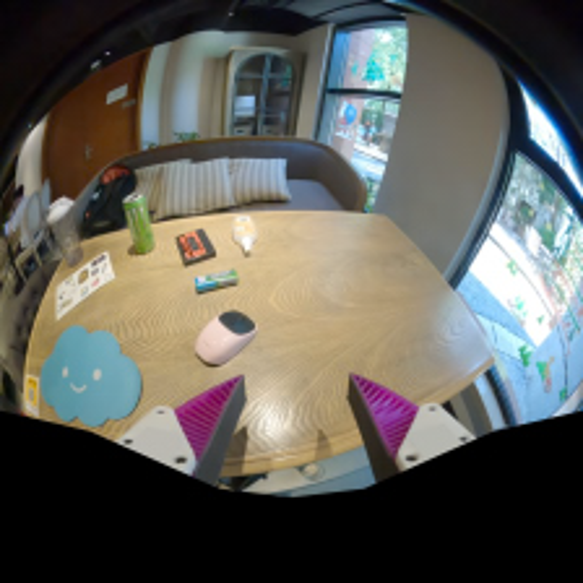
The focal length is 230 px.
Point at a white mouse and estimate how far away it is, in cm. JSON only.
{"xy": [227, 334], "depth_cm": 32.1}
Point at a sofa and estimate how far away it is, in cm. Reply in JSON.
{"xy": [311, 193], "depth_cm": 126.5}
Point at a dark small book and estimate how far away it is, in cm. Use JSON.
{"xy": [196, 248], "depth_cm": 48.7}
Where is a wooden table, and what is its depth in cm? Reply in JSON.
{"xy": [339, 300], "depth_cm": 43.9}
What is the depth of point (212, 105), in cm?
191.6
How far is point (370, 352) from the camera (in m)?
0.361
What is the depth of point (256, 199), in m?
1.145
